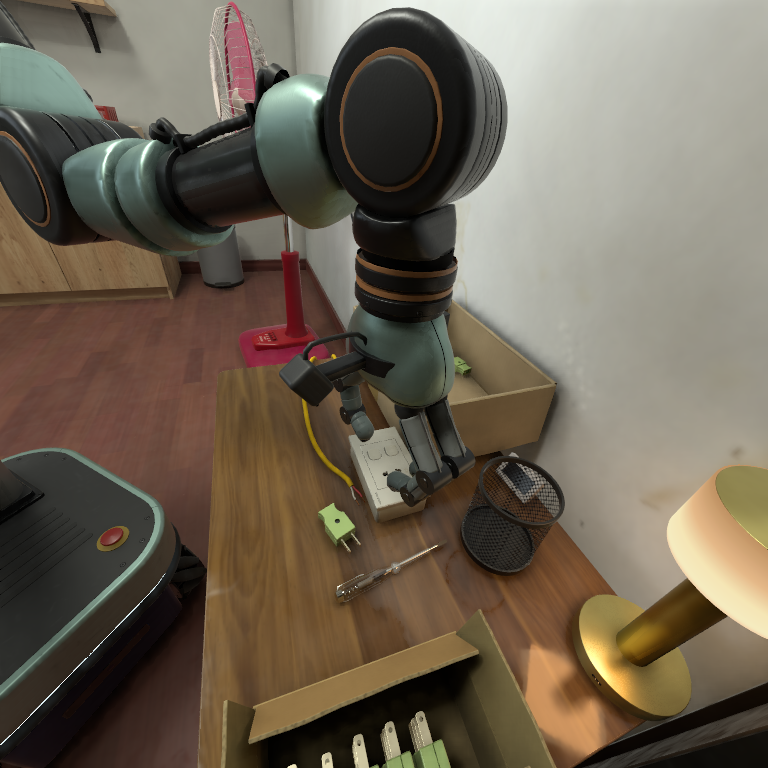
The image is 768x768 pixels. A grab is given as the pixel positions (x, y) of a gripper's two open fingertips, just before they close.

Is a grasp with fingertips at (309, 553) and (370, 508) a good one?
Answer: No

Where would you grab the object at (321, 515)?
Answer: [[321, 543], [356, 519]]

